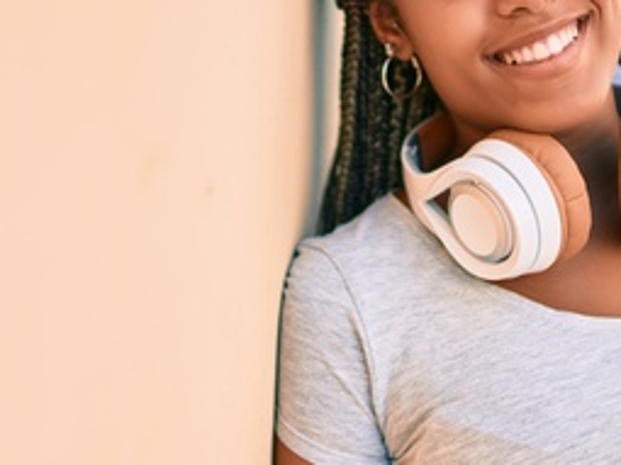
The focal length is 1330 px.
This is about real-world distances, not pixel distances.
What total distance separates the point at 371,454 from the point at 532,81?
1.68ft

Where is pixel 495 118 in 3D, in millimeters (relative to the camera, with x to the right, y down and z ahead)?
(234, -145, 1703)

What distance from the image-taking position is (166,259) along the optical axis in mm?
1076

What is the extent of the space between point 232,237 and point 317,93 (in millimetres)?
557

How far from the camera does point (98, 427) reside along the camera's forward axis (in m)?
0.93

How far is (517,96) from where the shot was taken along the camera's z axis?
5.45 feet

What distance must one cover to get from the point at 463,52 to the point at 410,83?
192mm

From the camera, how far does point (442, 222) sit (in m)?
1.55

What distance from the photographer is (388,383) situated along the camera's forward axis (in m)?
1.46

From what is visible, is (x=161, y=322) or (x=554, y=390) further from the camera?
(x=554, y=390)

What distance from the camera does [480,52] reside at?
165 centimetres

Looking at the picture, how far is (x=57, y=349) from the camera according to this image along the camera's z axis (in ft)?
2.80

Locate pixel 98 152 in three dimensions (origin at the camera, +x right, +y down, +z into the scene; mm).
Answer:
(-145, -55, 910)

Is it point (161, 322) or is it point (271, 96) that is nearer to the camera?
point (161, 322)

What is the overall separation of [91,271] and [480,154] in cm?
75

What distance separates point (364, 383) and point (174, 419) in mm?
384

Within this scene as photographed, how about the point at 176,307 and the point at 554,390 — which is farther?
the point at 554,390

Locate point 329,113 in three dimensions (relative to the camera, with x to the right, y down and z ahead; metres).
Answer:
(0.03, -0.17, 1.93)

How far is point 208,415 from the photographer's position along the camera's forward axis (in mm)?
1224

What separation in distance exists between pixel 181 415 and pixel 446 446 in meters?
0.41

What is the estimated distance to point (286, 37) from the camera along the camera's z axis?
156 centimetres
